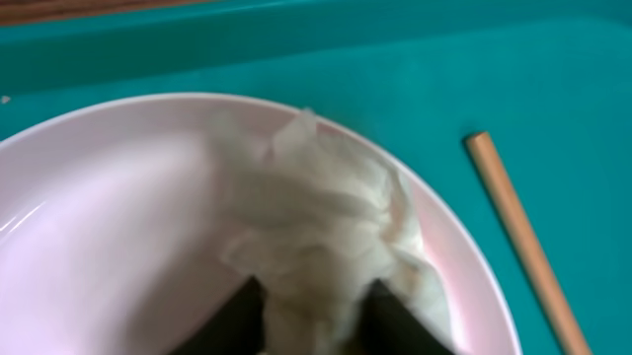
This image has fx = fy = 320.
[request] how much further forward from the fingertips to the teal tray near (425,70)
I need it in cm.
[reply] 5.7
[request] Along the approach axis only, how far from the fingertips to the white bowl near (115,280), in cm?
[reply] 0.7
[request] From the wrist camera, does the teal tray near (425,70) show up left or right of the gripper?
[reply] right
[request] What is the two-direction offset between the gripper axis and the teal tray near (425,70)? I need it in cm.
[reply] right by 4.2 and up by 5.6
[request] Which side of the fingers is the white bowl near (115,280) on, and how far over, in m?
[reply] left by 0.065
